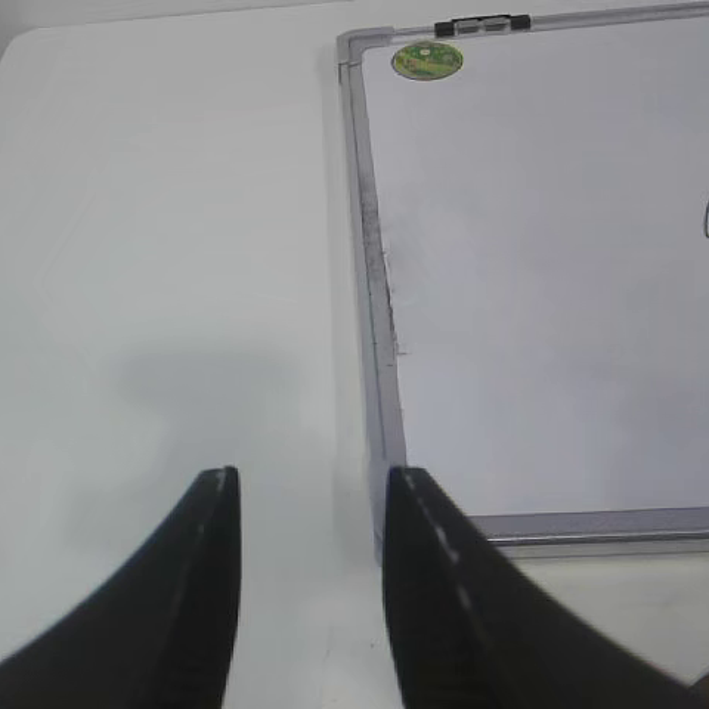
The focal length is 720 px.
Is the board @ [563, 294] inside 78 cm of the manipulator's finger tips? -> Yes
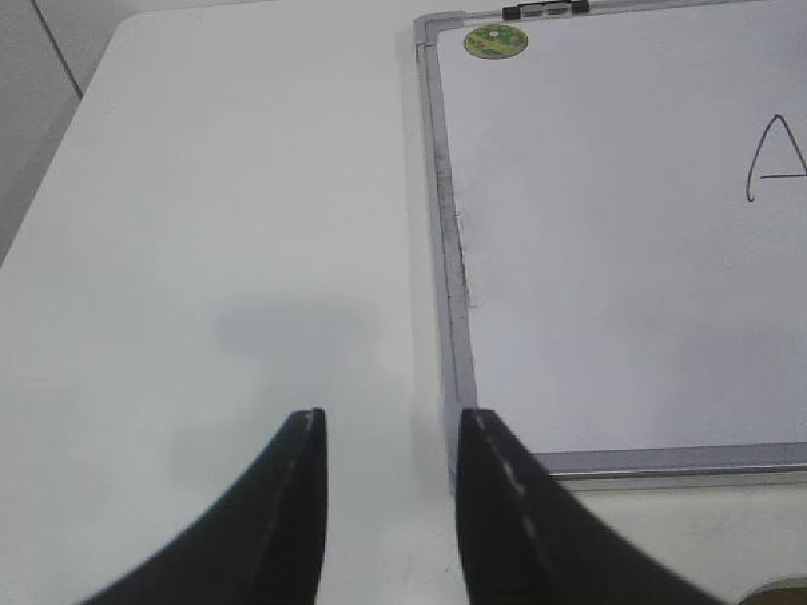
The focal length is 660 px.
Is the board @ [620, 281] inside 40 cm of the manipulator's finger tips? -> Yes
